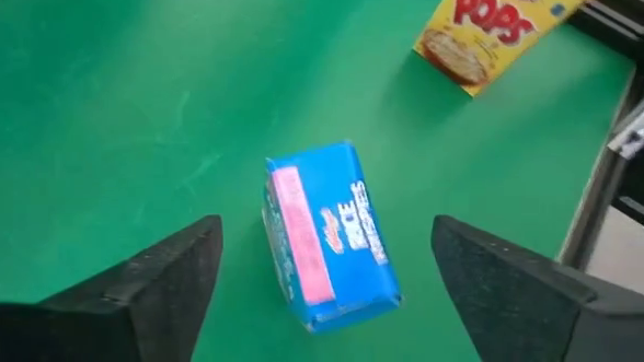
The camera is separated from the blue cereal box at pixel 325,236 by 14 centimeters.
